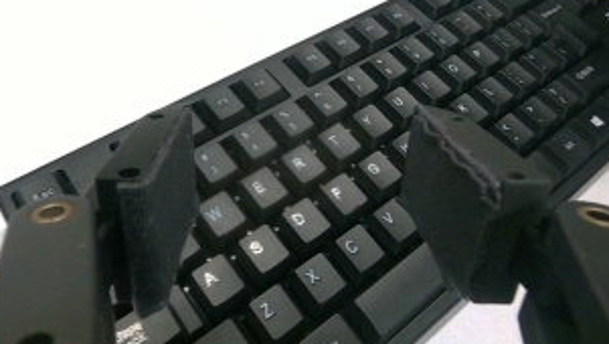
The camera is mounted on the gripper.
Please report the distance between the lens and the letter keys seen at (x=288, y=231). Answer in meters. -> It's 0.156m away.
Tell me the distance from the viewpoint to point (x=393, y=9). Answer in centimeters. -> I'd say 22.6cm.
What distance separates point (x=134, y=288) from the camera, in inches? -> Somewhere near 3.2in.
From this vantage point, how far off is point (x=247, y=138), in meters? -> Depth: 0.170m.
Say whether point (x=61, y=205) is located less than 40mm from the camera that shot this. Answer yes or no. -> no
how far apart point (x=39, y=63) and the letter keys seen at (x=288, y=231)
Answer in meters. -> I get 0.146m.
